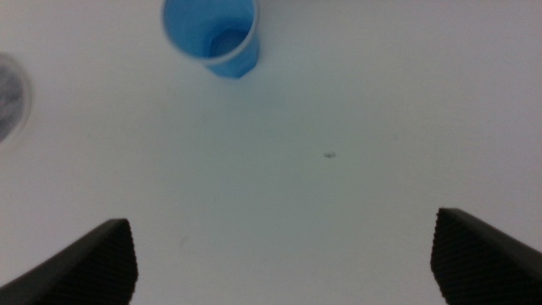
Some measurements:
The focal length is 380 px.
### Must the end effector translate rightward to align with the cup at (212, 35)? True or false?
false

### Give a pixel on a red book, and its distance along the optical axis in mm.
not in this picture

